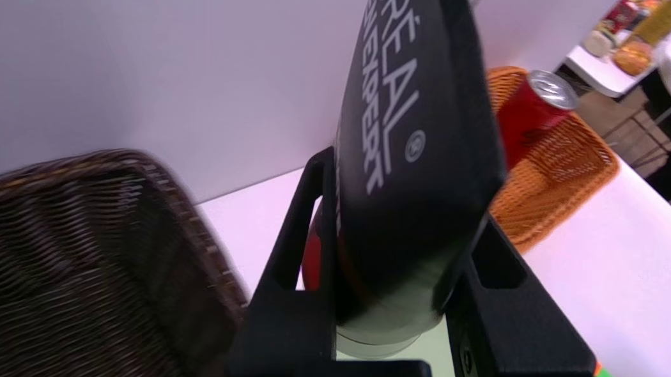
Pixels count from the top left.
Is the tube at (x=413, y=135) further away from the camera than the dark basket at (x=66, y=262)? no
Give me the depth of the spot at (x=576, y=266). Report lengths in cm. Roughly 49.6 cm from the viewpoint.
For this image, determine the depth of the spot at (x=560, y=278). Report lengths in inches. Its depth is about 18.7 in.
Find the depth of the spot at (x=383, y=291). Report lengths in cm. Looks like 7.8 cm.
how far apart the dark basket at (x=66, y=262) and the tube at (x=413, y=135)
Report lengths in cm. My estimate is 31.8 cm.
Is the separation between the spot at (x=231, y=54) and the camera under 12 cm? no
